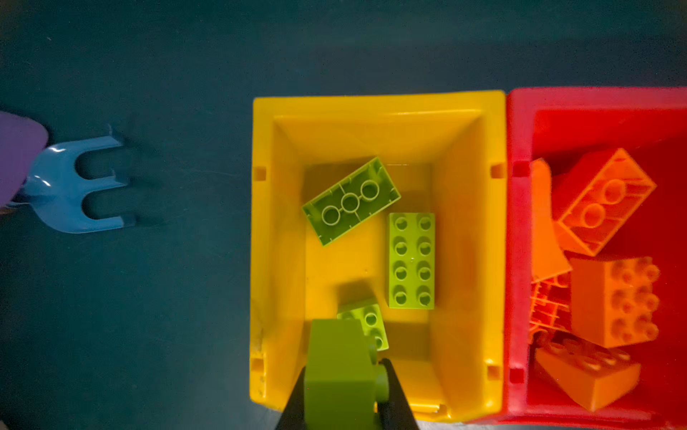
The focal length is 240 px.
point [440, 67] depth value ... 19.7 centimetres.
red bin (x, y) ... [518, 261]
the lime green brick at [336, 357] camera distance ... 7.6 centimetres.
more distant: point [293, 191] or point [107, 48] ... Point [107, 48].
